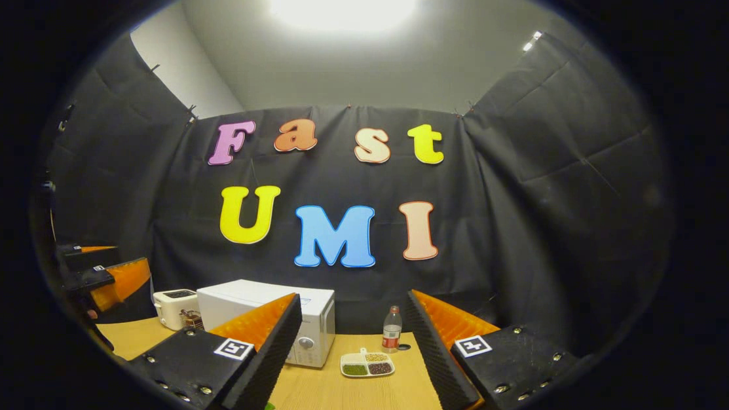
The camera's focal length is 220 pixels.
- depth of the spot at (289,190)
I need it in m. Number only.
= 0.933
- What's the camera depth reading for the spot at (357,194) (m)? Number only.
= 0.948
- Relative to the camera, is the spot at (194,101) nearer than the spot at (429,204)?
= no
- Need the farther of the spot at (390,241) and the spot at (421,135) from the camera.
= spot at (421,135)
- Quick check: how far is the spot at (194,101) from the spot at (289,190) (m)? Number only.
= 1.889
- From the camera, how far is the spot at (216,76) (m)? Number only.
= 1.604
